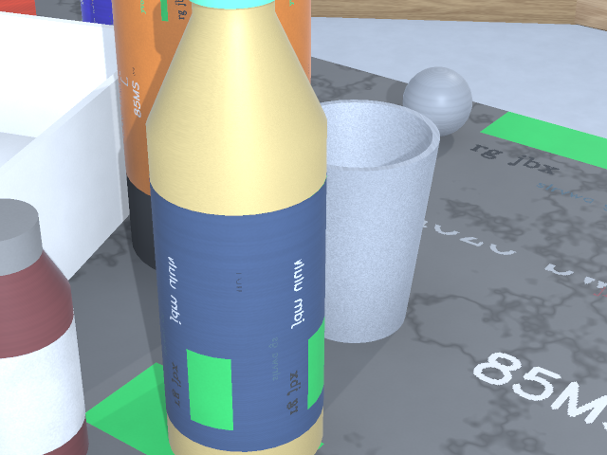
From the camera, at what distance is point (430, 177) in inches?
18.53

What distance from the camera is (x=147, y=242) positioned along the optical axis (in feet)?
1.790

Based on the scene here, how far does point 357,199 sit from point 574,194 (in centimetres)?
20.2

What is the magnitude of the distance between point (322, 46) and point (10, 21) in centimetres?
227.3

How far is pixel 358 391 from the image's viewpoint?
47.1cm

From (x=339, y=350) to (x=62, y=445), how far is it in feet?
0.425

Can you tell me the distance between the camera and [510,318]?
515 millimetres

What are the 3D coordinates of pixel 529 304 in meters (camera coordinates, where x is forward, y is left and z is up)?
(0.525, -0.102, -0.035)

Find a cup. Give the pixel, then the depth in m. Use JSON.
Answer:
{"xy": [374, 213], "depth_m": 0.459}

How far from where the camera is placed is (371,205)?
17.96 inches

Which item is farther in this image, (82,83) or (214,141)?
(82,83)

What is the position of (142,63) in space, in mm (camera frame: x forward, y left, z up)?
(496, 68, 70)

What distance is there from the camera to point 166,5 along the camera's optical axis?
0.475 m

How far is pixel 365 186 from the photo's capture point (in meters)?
0.450

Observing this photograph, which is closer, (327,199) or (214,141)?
(214,141)

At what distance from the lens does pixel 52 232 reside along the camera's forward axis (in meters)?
0.519

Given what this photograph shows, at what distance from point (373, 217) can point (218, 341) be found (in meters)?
0.097
